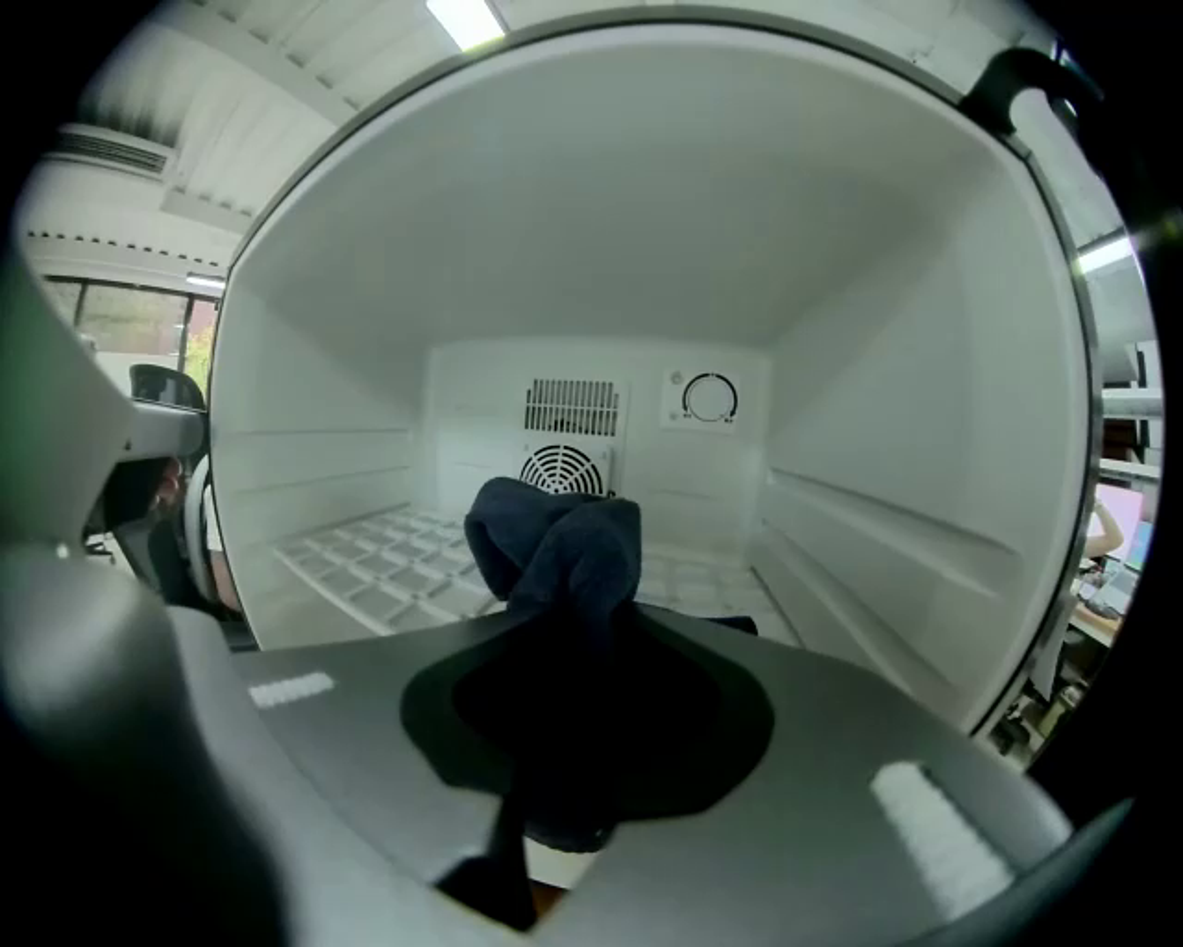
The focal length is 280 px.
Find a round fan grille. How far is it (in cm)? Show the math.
Pixel: (568, 472)
Endpoints: (522, 467), (600, 470)
Size in the image = sqrt((600 - 522)^2 + (470 - 467)^2) = 78 px
Real size ≈ 7.3 cm
Distance = focal length * real size / size in the image = 280 * 7.3 / 78 = 26.2 cm
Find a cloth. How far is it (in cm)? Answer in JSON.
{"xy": [553, 537], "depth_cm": 10.7}
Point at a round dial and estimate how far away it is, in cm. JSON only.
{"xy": [708, 398], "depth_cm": 21.8}
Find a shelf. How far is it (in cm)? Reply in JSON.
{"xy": [379, 557], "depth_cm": 16.9}
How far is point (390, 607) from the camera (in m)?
0.124
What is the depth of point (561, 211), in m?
0.086
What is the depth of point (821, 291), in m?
0.104
